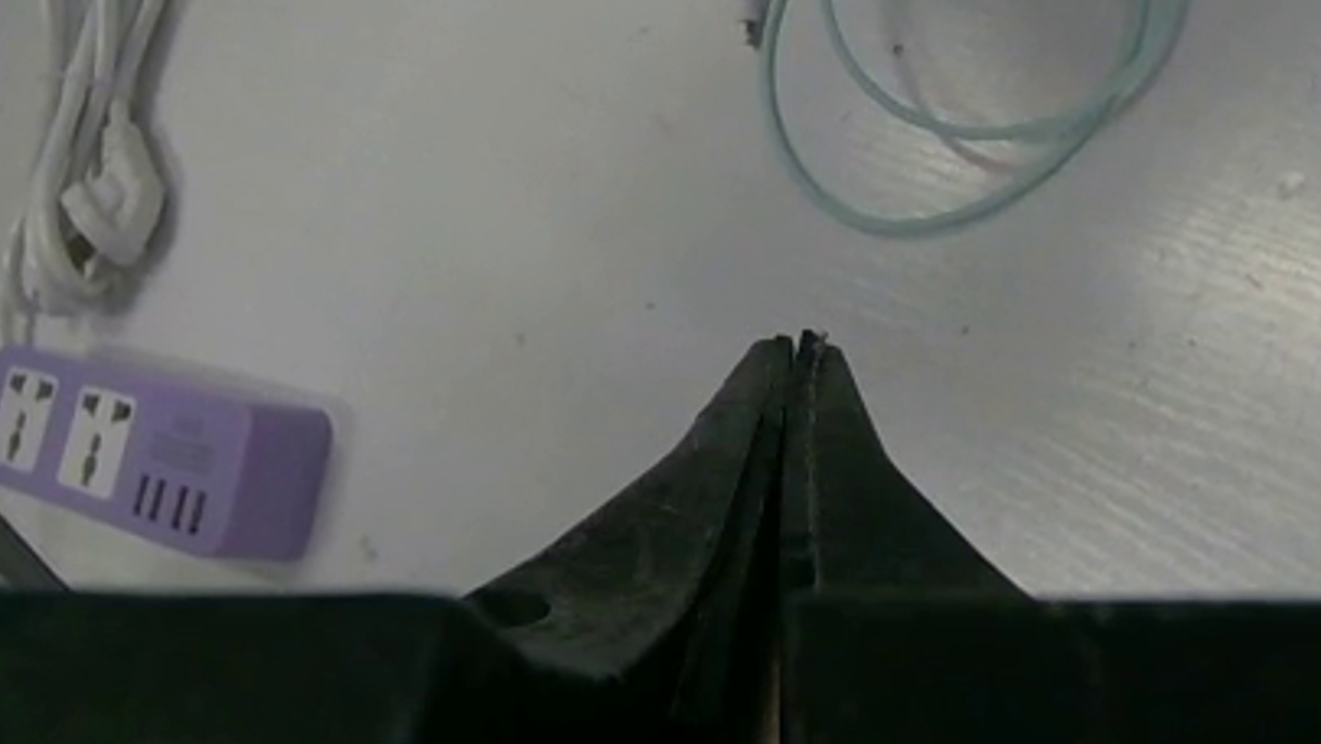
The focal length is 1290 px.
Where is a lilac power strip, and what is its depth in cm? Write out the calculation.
Position in the image: (148, 451)
Opposite edges: (129, 529), (169, 371)
Size in the image = sqrt((169 - 129)^2 + (529 - 371)^2) = 163 px
Actual size ≈ 5.1 cm
Depth = focal length * actual size / size in the image = 1290 * 5.1 / 163 = 40.4 cm
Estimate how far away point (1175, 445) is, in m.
0.280
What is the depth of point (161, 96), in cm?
50.9
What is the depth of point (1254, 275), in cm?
28.0
